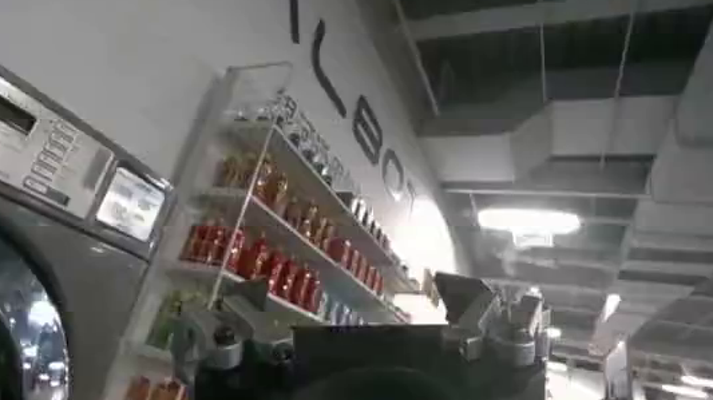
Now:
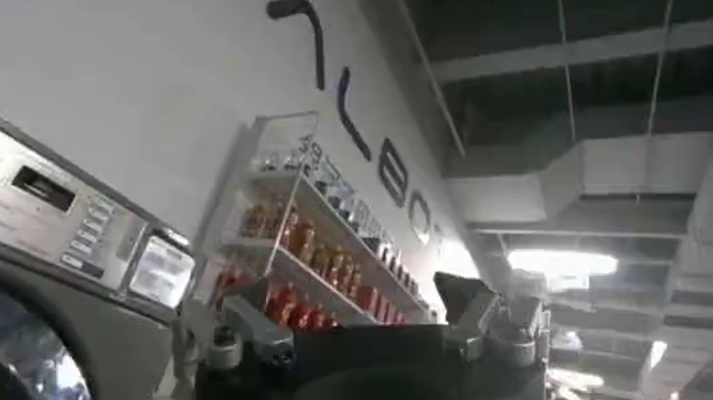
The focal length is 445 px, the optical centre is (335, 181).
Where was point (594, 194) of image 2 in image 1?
[562, 155]
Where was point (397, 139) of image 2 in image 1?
[372, 96]
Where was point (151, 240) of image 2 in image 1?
[119, 171]
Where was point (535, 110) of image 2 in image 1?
[509, 71]
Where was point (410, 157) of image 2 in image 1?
[384, 114]
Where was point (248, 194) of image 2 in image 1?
[220, 145]
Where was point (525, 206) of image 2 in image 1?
[495, 167]
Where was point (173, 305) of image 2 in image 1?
[143, 238]
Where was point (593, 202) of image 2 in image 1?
[560, 163]
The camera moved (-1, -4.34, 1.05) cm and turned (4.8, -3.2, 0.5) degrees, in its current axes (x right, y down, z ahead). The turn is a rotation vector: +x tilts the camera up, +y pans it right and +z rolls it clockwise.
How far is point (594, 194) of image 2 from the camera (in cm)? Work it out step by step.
Same point in image 1: (562, 155)
Lens distortion: small
With the camera's turn undone = (562, 155) rotated by (-4.8, 3.2, -0.5) degrees = (594, 190)
Disparity in y = 190 - 194 = -4 px, too small to triangulate
Depth ≈ 538.6 cm
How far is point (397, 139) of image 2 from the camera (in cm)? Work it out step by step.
Same point in image 1: (372, 96)
Lens distortion: small
With the camera's turn undone = (372, 96) rotated by (-4.8, 3.2, -0.5) degrees = (396, 133)
Disparity in y = 133 - 139 = -6 px, too small to triangulate
Depth ≈ 386.4 cm
